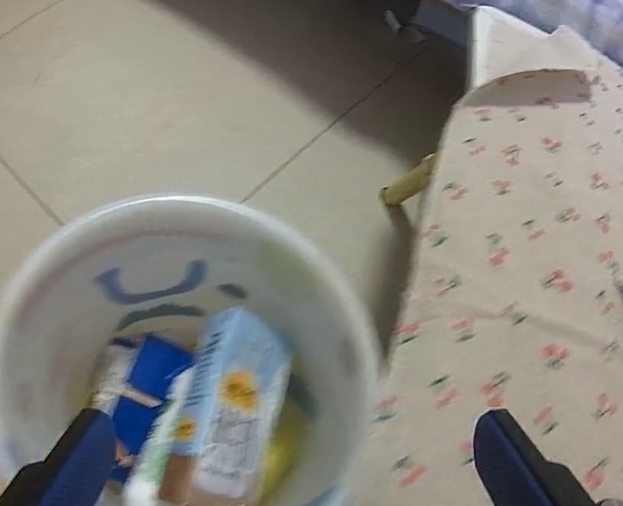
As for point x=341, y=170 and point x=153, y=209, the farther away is point x=341, y=170.
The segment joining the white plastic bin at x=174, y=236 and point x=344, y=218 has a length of 38 cm.
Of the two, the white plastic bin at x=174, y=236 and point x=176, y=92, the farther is point x=176, y=92.
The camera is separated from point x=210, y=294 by 31 cm.
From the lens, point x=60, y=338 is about 25 cm away.
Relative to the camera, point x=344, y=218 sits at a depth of 61 cm.
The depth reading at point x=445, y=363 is 21 cm.
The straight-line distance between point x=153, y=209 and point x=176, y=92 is 50 cm.
